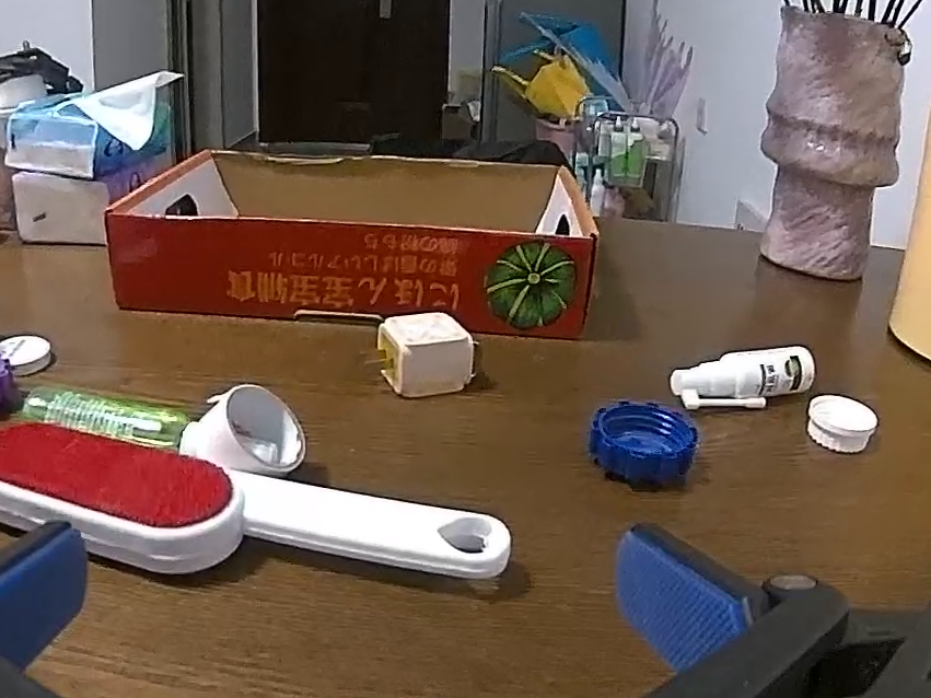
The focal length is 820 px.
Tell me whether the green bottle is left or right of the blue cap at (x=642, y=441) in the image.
left
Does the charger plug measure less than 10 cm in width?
yes
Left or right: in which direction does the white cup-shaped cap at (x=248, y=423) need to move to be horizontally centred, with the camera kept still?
right
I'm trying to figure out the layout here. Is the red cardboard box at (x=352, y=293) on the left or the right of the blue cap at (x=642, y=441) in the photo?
left
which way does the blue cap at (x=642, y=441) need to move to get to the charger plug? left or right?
left
